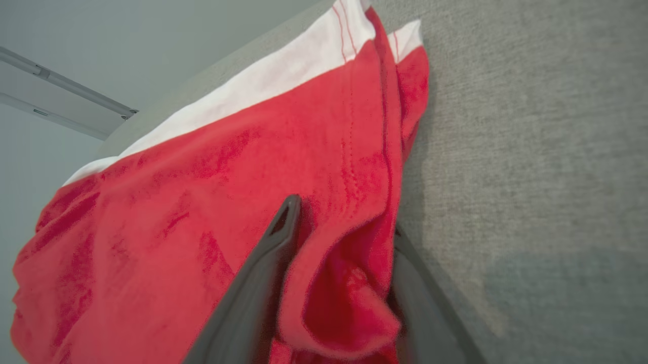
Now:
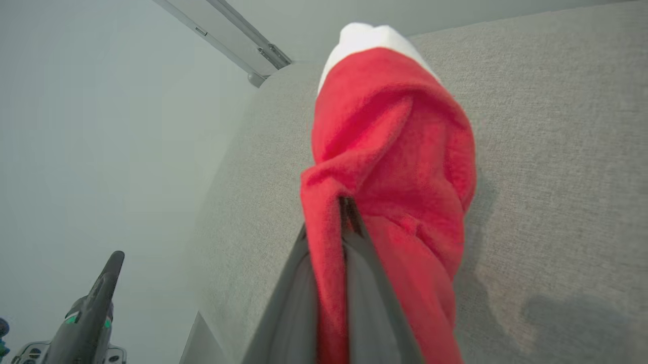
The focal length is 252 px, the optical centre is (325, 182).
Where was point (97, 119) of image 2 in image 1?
out of view
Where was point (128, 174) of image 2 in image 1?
out of view
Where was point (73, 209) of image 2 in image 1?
out of view
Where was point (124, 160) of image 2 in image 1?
out of view
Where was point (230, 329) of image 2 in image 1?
out of view
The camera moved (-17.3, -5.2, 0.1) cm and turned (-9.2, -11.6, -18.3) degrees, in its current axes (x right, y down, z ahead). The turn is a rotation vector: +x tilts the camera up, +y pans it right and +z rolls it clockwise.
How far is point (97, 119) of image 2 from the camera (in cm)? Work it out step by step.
In image 1: out of view, so can't triangulate
Depth ~ 60.7 cm
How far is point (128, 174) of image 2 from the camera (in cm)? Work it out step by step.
In image 1: out of view, so can't triangulate
Depth ~ 62.6 cm
